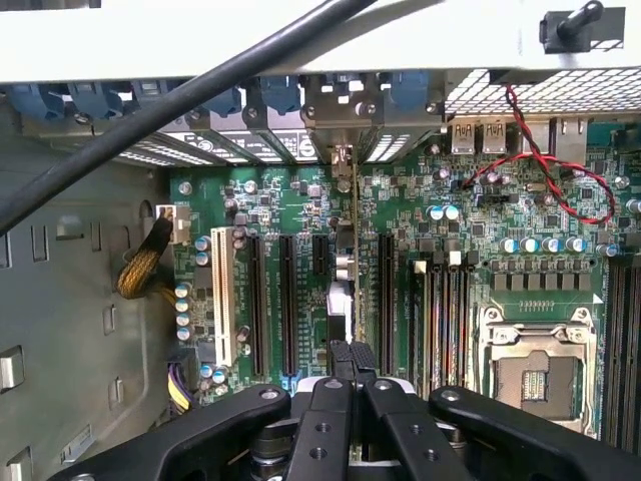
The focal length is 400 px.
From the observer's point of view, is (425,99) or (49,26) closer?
(49,26)

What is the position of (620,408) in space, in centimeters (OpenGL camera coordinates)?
(19.2, -10.4, -24.9)

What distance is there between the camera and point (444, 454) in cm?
7.4

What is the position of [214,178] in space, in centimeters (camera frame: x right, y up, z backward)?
(-6.5, 4.1, -24.6)

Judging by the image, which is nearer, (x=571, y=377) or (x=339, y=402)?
(x=339, y=402)

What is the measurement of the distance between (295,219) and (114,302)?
4.36 inches

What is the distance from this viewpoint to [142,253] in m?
0.186

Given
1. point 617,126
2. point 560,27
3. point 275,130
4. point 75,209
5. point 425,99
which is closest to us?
point 560,27

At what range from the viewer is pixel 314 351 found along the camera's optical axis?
0.253 meters

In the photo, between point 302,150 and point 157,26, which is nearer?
point 157,26

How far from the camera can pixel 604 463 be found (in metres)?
0.074

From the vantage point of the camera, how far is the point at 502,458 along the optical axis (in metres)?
0.089

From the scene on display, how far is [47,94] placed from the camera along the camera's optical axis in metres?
0.126

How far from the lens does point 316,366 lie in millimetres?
254

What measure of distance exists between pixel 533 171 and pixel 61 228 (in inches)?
9.95

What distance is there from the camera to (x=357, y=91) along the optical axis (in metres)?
0.132

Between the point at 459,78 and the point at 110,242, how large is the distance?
0.576 ft

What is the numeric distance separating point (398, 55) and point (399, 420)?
0.084 meters

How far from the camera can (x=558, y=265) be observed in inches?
9.51

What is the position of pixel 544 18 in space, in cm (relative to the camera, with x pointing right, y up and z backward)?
(5.3, 5.3, -9.2)

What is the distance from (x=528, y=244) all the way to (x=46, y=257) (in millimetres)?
246

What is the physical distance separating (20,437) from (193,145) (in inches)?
5.05

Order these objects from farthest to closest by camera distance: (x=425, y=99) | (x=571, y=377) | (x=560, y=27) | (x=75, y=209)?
(x=571, y=377) > (x=75, y=209) > (x=425, y=99) > (x=560, y=27)
